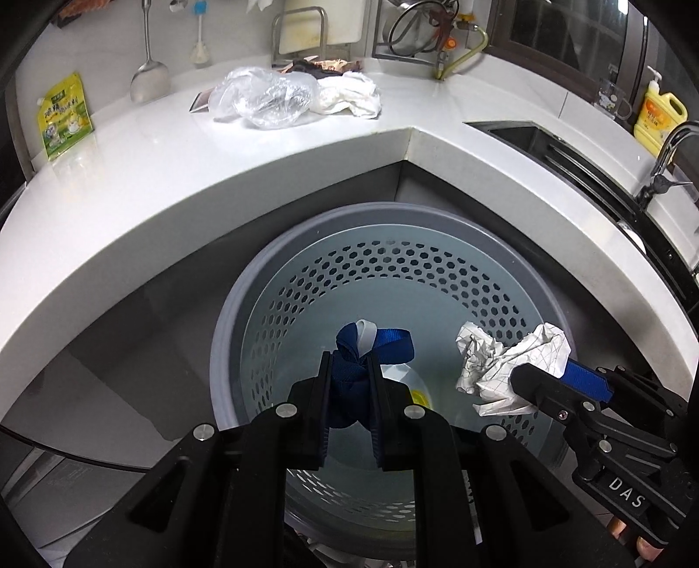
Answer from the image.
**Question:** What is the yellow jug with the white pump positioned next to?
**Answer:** The sink and its faucet

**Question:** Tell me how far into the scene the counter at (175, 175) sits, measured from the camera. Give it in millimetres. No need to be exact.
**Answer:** ~129 millimeters.

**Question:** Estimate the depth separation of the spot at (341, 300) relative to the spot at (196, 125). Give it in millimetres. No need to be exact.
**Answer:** ~101 millimeters.

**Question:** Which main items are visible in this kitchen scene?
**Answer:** Counter, perforated basket, sink, faucet, ladle, yellow packet, yellow jug, plastic bag, crumpled paper, gripper

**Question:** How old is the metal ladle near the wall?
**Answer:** The age of the ladle cannot be determined from the photo.

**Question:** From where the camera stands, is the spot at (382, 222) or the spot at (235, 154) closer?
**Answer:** The spot at (235, 154).

